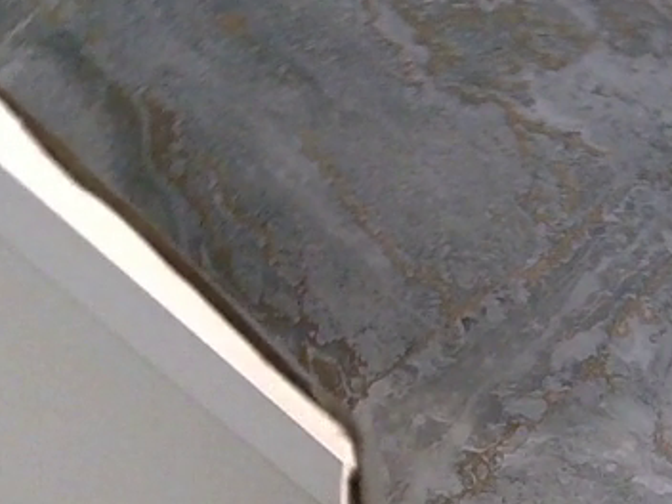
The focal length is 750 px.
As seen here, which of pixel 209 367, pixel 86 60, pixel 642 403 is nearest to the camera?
pixel 642 403

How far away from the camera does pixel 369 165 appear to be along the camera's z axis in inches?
9.13

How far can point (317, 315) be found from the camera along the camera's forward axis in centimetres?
23.1

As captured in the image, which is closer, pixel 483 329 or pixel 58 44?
pixel 483 329

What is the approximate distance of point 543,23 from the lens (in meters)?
0.23

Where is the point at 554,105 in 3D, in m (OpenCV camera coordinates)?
(0.065, -0.043, 0.222)

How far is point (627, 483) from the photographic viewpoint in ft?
0.68

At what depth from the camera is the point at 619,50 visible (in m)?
0.22

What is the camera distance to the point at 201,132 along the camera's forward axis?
24.4 cm

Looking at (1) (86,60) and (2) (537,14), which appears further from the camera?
(1) (86,60)

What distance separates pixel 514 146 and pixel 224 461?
0.426 feet

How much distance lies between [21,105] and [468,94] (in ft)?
0.49

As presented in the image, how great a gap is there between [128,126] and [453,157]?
107 mm

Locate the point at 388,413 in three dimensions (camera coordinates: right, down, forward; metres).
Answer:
(0.016, 0.049, 0.224)

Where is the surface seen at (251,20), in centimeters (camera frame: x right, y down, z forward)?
(-2.7, -7.4, 24.4)

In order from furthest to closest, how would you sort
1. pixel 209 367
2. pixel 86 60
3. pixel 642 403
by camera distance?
1. pixel 86 60
2. pixel 209 367
3. pixel 642 403

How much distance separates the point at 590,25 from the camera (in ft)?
0.73

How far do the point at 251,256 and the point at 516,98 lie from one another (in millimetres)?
95

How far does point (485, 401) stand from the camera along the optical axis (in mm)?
219

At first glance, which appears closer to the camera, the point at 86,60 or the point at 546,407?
the point at 546,407

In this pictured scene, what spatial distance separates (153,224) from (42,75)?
0.216 ft

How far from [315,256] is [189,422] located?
65 mm

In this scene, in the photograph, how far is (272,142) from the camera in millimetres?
239
